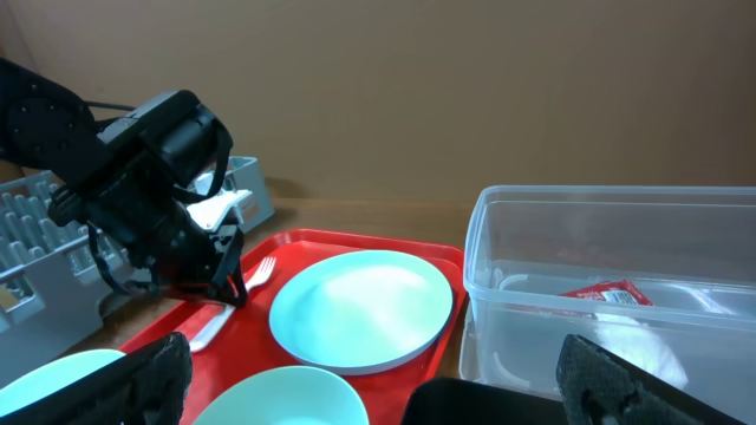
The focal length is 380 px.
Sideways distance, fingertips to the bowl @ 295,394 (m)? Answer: left: 0.058
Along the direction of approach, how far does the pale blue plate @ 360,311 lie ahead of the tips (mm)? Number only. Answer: 247
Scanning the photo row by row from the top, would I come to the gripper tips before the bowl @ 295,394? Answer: yes
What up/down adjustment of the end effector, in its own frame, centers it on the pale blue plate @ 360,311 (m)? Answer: down: 0.188
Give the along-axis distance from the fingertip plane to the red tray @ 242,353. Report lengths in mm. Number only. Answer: 202
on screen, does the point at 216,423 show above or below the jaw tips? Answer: below
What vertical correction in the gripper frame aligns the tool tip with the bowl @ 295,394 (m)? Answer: down: 0.166
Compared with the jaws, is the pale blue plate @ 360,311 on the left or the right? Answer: left
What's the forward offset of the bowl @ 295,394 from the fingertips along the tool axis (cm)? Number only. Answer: 12.5
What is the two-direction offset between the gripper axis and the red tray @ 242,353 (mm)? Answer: left: 127; down: 204
